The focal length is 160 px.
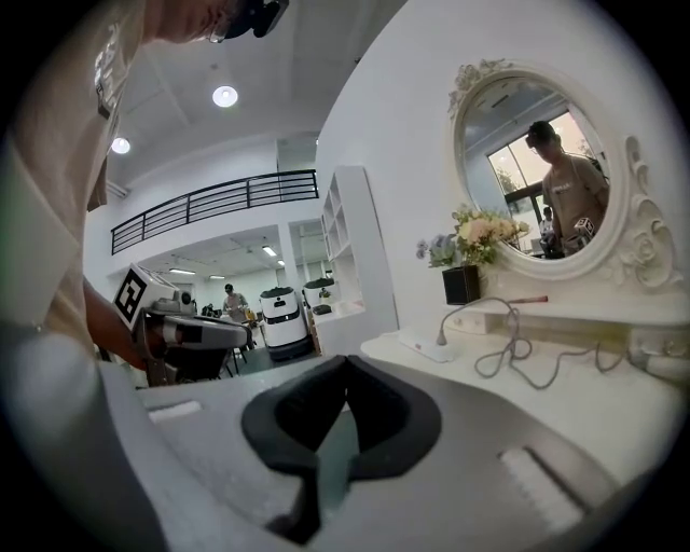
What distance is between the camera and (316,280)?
8.436 ft

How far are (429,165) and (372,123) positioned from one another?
72.5 centimetres

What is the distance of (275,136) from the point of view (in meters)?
3.272

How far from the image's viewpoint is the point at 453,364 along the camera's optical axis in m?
0.330

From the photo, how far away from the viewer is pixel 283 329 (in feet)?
7.423

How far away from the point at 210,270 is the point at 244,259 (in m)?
1.440

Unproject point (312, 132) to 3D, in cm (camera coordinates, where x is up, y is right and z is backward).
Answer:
(376.7, -87.7, -345.9)

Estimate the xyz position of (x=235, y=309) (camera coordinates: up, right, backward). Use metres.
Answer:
(-0.698, -2.165, -2.835)

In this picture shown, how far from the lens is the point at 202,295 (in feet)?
15.812

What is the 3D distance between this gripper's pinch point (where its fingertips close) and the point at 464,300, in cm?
52.4

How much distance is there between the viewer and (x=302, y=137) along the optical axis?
3573 mm

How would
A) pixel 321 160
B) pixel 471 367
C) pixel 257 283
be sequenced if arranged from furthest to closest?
pixel 257 283 > pixel 321 160 > pixel 471 367

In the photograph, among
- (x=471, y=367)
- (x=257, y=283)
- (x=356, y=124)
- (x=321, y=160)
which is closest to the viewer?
(x=471, y=367)

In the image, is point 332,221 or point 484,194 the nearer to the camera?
point 484,194

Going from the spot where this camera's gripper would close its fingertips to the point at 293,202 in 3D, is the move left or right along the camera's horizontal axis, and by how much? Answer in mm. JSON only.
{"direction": "left", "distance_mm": 1101}

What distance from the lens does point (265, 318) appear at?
230.6 cm

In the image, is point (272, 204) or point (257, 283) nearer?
point (272, 204)

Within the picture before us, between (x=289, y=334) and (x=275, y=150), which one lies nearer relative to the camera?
(x=289, y=334)

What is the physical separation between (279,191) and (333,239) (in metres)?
2.542

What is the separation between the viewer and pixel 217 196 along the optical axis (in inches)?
117.12

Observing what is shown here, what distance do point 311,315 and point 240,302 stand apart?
5.844 ft

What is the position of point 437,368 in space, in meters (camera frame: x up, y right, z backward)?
(-0.233, 0.228, -0.342)

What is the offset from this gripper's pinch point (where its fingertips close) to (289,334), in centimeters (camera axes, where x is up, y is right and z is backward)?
(-84.3, -82.5, -217.5)

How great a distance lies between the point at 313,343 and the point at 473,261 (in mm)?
2443

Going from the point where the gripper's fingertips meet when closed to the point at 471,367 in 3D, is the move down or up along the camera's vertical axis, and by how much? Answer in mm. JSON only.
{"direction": "down", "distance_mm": 163}

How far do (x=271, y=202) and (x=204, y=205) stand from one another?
5.382 ft

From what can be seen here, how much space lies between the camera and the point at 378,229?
1238 mm
